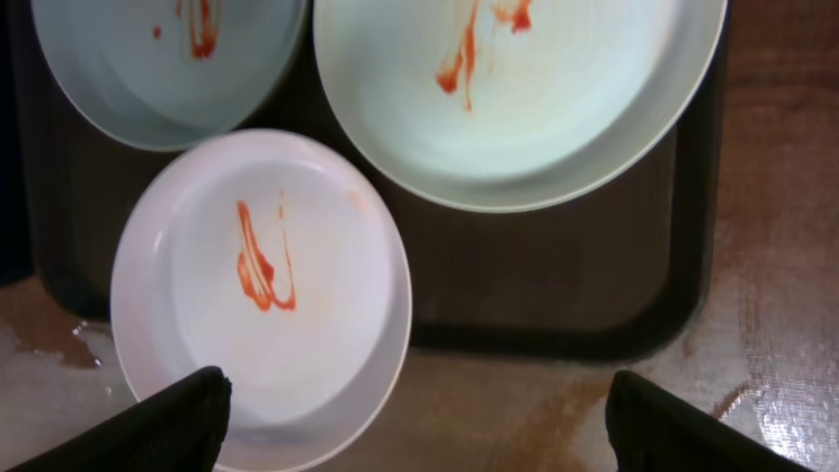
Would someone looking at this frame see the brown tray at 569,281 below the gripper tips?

no

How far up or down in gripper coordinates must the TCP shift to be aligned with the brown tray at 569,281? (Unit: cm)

4.3 cm down

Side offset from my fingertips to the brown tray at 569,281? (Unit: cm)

8.0 cm to the right

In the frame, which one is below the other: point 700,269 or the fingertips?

the fingertips

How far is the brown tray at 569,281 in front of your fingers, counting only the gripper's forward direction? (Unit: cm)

approximately 12.1 cm

